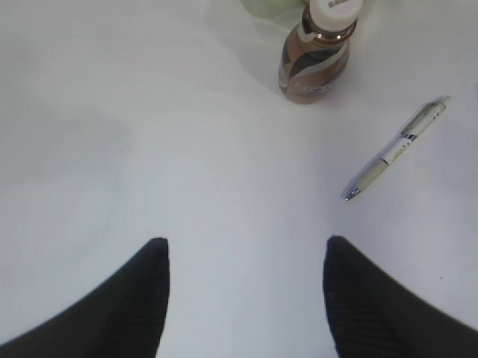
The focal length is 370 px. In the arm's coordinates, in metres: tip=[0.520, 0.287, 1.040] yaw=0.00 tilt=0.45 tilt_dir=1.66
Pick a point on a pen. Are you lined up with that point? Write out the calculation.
Pen: pixel (427, 115)
Where the gripper would land: (253, 218)
Error right in the image ≈ 0.176 m
Error up in the image ≈ 0.107 m
Image right, in the arm's axes = (cos(yaw), sin(yaw)) = (cos(0.00), sin(0.00)) = (1.000, 0.000)
Image up, in the arm's axes = (-sin(yaw), cos(yaw)) = (0.000, 1.000)
Move = error right × image right + error up × image up = 0.176 × (1.000, 0.000) + 0.107 × (0.000, 1.000) = (0.176, 0.107) m
New position = tip + move = (0.520, 0.287) + (0.176, 0.107) = (0.696, 0.394) m
Distance to move = √(0.176² + 0.107²) = 0.206 m
Lined up (within 0.02 m)? 0.206 ≥ 0.02, so no
